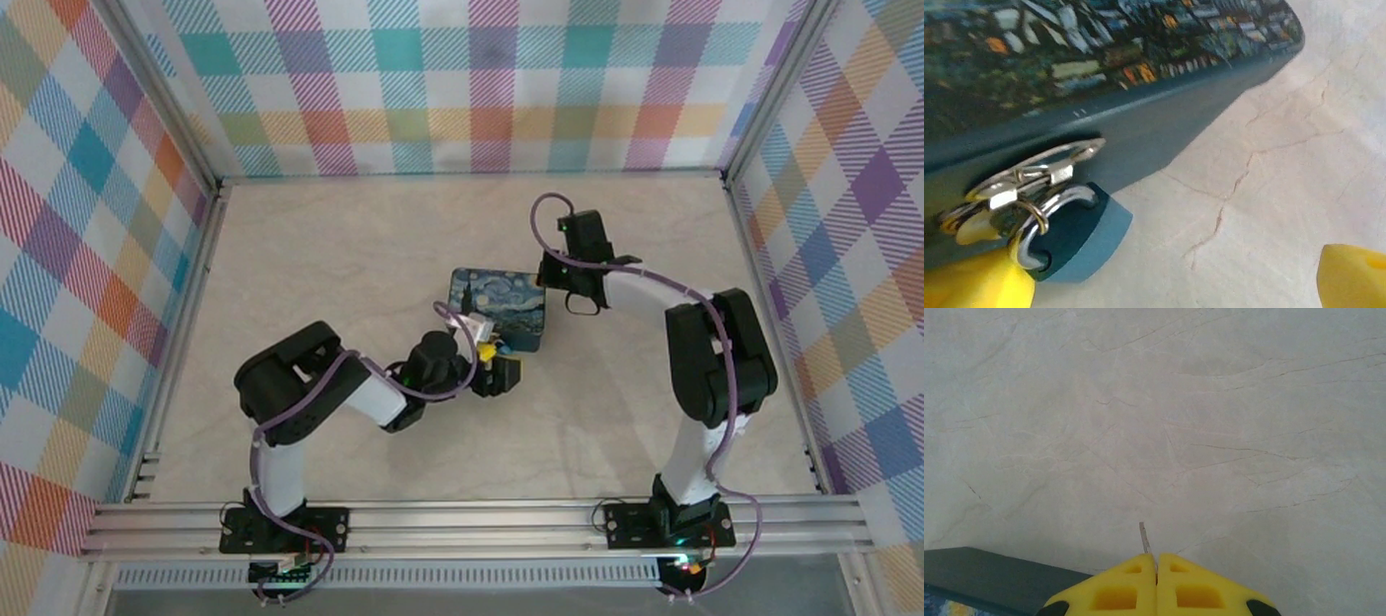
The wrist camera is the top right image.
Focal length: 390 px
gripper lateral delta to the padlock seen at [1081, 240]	2.2 centimeters left
